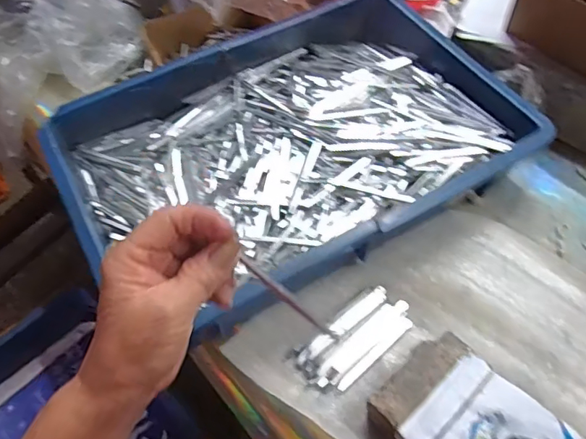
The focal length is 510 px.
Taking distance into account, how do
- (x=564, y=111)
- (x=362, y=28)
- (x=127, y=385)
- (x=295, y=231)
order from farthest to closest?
(x=362, y=28)
(x=564, y=111)
(x=295, y=231)
(x=127, y=385)

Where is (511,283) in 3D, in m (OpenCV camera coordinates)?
(0.193, 0.056, 0.462)

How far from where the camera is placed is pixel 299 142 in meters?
0.523

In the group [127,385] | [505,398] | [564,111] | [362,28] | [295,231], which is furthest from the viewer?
[362,28]

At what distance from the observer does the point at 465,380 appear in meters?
0.391

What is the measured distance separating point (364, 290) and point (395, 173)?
0.387 feet

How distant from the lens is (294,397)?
0.425 metres

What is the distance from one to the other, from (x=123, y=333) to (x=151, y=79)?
0.350 metres

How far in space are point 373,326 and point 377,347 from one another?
0.018m

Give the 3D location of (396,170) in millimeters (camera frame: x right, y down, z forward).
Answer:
(100, -48, 503)

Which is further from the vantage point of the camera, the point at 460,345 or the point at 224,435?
the point at 224,435

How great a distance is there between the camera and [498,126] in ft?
1.705

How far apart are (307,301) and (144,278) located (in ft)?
0.712

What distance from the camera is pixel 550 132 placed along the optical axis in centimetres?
48.0

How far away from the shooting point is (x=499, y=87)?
52.9cm

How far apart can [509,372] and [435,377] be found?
0.080 m

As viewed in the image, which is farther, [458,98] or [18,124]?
[18,124]

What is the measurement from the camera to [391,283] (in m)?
0.471

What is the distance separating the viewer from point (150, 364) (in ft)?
0.860

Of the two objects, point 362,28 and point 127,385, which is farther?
point 362,28

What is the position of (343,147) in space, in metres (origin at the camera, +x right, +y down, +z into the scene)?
(0.050, -0.073, 0.515)

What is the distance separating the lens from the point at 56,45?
0.607 m

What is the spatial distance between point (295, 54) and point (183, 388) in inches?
17.35
